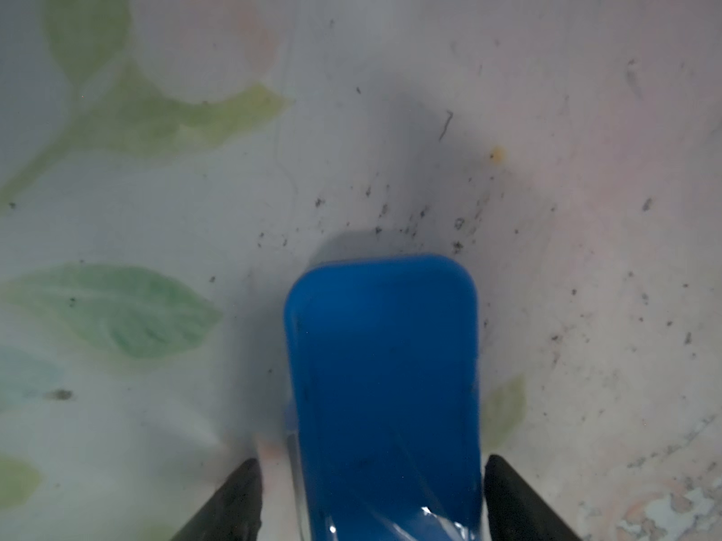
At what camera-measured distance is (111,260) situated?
83 mm

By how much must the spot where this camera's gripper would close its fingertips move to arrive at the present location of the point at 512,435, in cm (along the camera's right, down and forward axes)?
(4.7, -0.4, 0.4)

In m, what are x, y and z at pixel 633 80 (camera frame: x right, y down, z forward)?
(0.078, -0.051, 0.087)

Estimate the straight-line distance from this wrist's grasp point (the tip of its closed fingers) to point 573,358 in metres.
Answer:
0.072

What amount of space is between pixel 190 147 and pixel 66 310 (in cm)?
5.3

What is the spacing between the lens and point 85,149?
0.080 meters

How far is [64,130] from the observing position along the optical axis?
7.9cm

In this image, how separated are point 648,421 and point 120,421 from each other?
172 mm

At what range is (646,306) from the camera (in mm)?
95

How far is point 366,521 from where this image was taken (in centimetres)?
7.7

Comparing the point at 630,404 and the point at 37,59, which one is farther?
the point at 630,404

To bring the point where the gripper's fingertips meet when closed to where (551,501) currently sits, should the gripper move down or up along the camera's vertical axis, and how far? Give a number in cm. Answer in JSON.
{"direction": "down", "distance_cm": 2.1}

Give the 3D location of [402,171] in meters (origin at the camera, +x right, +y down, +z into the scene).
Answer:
(0.012, -0.025, 0.085)

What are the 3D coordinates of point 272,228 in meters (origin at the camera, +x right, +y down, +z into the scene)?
(-0.024, -0.010, 0.085)

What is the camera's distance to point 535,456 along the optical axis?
0.320 feet

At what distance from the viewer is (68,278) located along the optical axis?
0.083 metres

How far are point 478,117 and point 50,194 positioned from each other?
113mm

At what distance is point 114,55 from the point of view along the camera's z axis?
7.8cm

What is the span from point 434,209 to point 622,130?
6.0 centimetres

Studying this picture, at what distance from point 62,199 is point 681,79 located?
0.172m

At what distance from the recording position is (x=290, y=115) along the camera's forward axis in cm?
8.2

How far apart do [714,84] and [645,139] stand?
2.5 centimetres

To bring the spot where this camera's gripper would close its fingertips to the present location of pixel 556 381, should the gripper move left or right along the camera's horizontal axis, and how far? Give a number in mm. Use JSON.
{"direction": "right", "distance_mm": 61}
